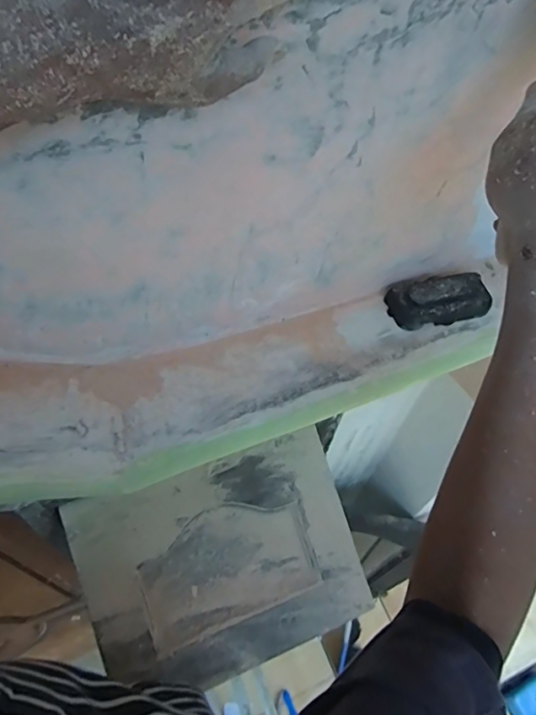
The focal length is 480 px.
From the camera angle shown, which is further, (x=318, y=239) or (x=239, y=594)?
(x=239, y=594)

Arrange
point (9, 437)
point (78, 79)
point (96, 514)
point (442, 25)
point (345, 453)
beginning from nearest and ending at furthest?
1. point (78, 79)
2. point (442, 25)
3. point (9, 437)
4. point (96, 514)
5. point (345, 453)

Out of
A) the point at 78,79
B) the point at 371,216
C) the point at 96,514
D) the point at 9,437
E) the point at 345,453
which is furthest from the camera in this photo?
the point at 345,453

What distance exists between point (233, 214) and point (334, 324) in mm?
177

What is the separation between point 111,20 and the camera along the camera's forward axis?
0.631 ft

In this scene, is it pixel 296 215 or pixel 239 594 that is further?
pixel 239 594

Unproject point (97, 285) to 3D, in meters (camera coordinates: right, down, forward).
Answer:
(-0.126, -0.053, 0.354)

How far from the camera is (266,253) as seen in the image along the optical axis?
400mm

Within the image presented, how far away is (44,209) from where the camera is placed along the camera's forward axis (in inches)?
11.43

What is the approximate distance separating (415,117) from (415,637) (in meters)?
0.340

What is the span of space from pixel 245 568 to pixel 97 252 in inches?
20.44

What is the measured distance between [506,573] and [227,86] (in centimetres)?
29.5

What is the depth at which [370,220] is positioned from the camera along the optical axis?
1.387 ft

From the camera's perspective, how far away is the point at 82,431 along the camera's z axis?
0.381 meters

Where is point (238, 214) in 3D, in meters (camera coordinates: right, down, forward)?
(-0.022, -0.106, 0.356)

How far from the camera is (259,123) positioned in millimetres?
305

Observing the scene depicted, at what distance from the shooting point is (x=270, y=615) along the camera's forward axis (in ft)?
2.192

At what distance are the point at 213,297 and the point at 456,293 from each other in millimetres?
249

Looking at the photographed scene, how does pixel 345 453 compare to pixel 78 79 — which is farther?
pixel 345 453

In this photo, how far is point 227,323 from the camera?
449 mm

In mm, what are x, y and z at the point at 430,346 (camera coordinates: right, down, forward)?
(164, -11, 483)

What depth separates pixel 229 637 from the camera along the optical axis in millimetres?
653

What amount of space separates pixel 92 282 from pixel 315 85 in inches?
7.98
